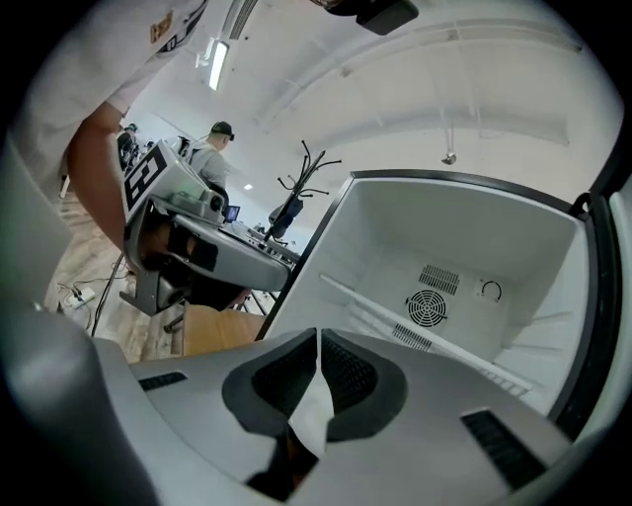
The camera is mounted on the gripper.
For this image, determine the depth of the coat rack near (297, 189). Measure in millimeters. approximately 919 mm
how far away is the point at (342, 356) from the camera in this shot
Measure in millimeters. approximately 77 mm
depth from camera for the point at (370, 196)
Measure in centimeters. approximately 29.6 cm
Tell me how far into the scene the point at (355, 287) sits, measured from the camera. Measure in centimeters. approximately 38.5 cm
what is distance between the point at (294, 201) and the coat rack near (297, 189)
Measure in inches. approximately 3.5 in
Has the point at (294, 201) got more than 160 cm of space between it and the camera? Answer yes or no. no
